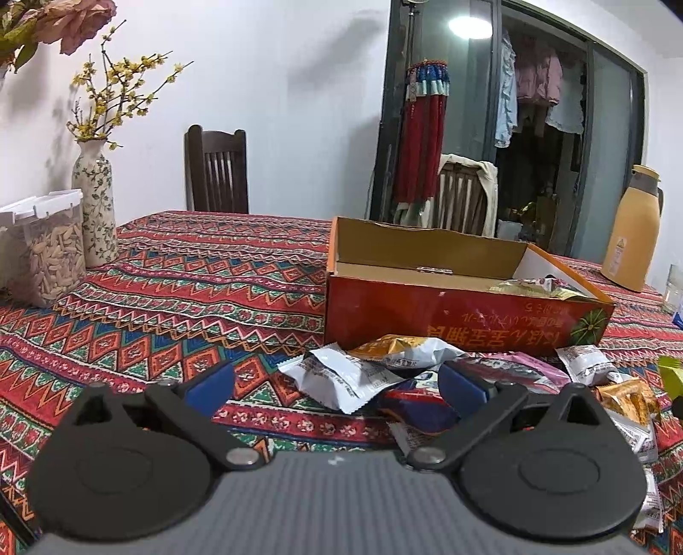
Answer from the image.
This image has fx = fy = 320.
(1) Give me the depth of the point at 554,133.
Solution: about 292 cm
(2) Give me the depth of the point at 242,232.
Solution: about 59 cm
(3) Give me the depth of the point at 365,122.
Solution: about 176 cm
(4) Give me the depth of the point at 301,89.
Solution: about 165 cm
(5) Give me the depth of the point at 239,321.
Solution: about 30 cm
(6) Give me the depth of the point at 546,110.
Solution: about 228 cm
